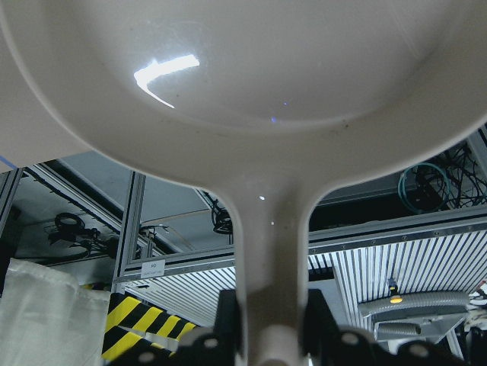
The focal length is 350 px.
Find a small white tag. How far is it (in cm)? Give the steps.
Location: (152, 267)
Edge pixels: (141, 271), (165, 267)
Size in pixels = √((165 - 141)² + (271 - 267)²) = 24 px
Real size ≈ 7.9 cm
Depth = focal length × real size / size in pixels = 350 × 7.9 / 24 = 115.2 cm
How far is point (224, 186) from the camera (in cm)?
15.2
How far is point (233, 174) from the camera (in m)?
0.16
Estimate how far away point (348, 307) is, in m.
1.45
